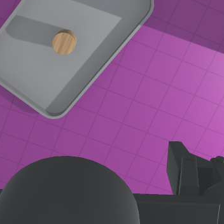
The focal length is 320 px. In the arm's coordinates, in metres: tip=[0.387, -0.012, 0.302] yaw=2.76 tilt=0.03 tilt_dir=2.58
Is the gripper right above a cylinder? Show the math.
Cylinder: pixel (64, 42)
Where the gripper would land: (92, 60)
Error right in the image ≈ -0.031 m
Error up in the image ≈ 0.026 m
Image right, in the arm's axes = (cos(yaw), sin(yaw)) = (cos(2.76), sin(2.76)) = (-0.928, 0.372)
Image up, in the arm's axes = (-sin(yaw), cos(yaw)) = (-0.372, -0.928)
Move = error right · image right + error up · image up = -0.031 · (-0.928, 0.372) + 0.026 · (-0.372, -0.928) = (0.019, -0.036) m
Goal = tip + move = (0.387, -0.012) + (0.019, -0.036) = (0.406, -0.048) m
Length of the move = √(0.019² + (-0.036)²) = 0.041 m
Lined up (within 0.02 m)? 0.041 ≥ 0.02, so no
